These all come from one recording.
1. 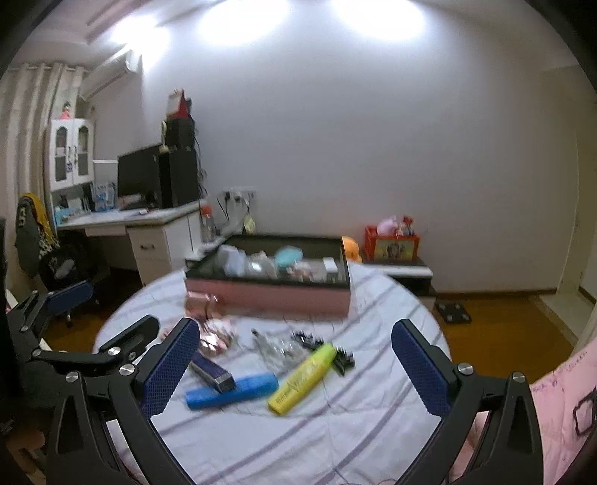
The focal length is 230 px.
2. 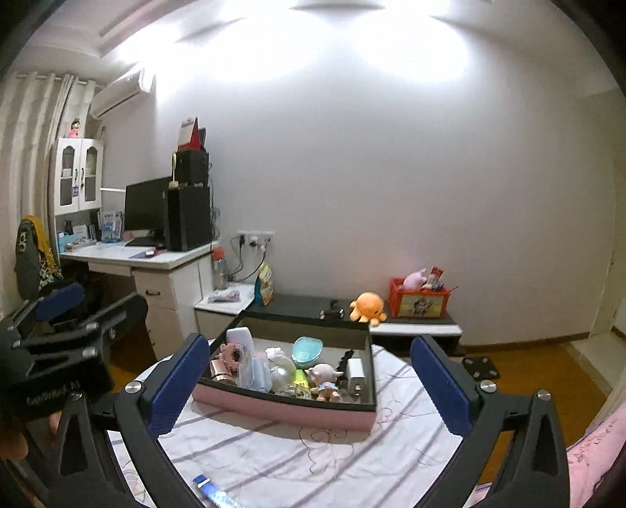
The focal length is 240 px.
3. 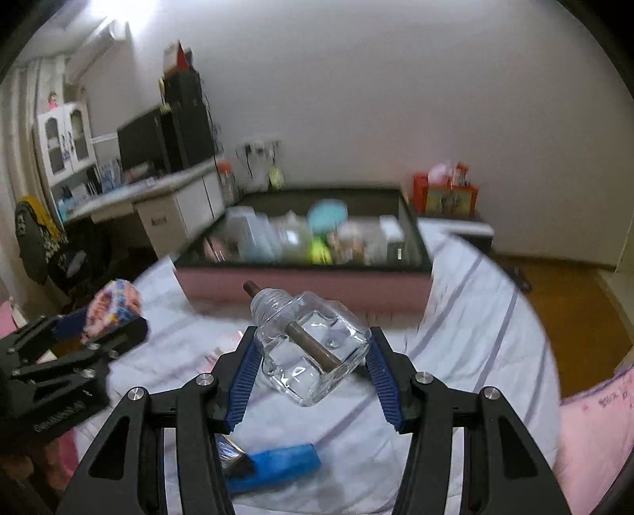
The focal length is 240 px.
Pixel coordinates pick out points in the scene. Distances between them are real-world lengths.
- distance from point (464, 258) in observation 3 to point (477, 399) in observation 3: 28 cm
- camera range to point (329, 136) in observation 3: 116 cm
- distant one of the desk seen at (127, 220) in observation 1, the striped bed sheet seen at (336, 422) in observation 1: the desk
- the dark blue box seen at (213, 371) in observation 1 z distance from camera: 21 cm
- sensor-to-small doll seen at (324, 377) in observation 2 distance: 35 cm
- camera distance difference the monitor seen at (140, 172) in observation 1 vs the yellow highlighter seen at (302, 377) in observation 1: 111 cm
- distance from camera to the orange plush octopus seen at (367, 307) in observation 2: 116 cm
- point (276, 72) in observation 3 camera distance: 97 cm
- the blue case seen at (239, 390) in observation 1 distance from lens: 20 cm
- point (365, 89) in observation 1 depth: 113 cm
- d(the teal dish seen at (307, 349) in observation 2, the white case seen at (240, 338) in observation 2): 12 cm
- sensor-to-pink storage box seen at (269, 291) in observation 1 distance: 35 cm
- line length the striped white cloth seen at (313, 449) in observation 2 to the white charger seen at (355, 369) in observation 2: 15 cm
